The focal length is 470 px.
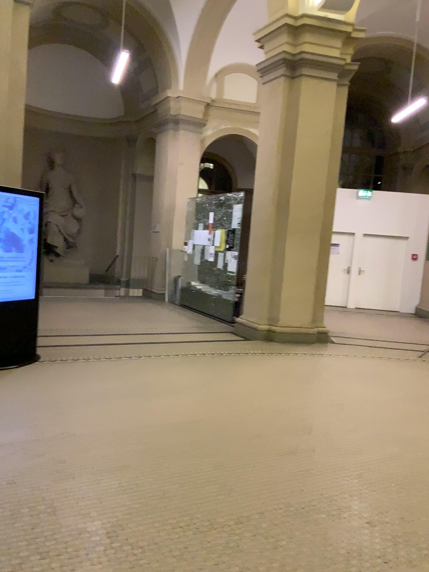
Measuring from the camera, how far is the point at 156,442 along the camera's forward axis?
10.7 feet

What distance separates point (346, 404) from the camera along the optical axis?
14.3 feet

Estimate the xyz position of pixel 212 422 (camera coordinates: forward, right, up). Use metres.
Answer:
(3.69, -0.01, -1.11)

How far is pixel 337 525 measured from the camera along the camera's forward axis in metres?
2.45

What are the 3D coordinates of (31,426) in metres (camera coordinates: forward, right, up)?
(3.36, -1.29, -1.04)

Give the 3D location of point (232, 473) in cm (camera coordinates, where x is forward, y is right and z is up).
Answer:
(290, 11, -119)

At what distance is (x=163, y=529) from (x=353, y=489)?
120 centimetres

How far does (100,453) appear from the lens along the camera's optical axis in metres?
3.03

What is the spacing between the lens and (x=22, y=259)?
4.98 m

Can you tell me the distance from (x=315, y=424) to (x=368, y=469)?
74 cm

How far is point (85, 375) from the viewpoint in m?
4.60

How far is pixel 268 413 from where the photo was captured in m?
3.98

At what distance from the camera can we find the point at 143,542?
2207 millimetres

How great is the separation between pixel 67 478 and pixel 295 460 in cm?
145

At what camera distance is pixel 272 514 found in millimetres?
2506
